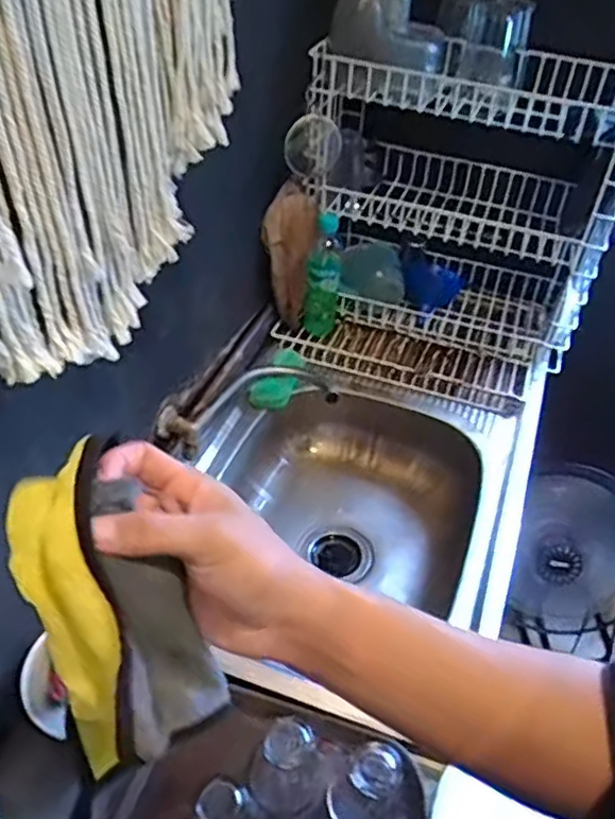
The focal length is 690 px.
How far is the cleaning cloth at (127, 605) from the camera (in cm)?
37.2
